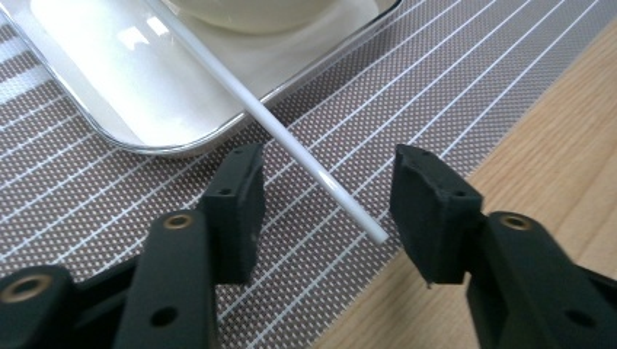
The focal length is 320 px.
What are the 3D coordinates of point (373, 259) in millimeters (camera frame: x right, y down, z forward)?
(23, 30, 110)

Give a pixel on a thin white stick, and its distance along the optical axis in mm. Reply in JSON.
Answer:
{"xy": [291, 138], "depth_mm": 100}

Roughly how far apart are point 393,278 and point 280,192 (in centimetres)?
5.0

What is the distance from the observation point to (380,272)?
109 millimetres

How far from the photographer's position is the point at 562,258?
0.198 feet

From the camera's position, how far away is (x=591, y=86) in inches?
5.85

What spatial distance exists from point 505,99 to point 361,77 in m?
0.07

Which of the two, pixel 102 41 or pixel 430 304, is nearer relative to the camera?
pixel 430 304

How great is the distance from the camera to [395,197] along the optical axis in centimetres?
10.0

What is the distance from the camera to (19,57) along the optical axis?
14.1 cm

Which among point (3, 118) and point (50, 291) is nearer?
point (50, 291)

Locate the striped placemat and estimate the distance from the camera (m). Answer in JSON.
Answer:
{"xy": [438, 80], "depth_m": 0.145}

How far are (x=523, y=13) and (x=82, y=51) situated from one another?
220 millimetres

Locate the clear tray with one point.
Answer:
(109, 80)

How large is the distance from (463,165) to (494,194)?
0.02m

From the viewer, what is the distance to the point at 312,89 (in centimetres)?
14.0

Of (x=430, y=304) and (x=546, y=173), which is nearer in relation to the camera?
(x=430, y=304)

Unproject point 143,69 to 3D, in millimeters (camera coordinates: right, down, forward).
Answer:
(-73, -46, 138)

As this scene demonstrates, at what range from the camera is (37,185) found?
116mm

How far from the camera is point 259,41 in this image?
0.15 meters
